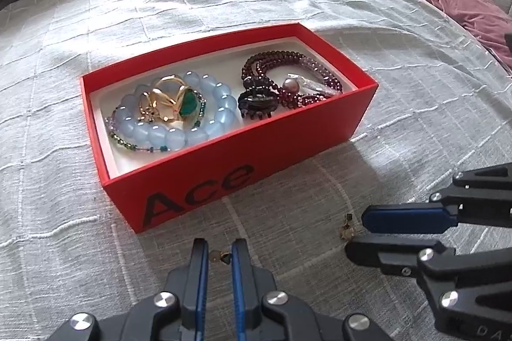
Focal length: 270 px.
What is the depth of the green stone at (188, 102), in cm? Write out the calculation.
Real size: about 1.7 cm
Opposite edges: (185, 118), (192, 89)
Apparent size = sqrt((192 - 185)^2 + (118 - 89)^2) = 30 px
Depth = focal length * real size / apparent size = 270 * 1.7 / 30 = 15.3 cm
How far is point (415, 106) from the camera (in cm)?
22.3
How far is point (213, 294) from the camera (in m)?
0.136
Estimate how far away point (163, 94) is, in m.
0.141
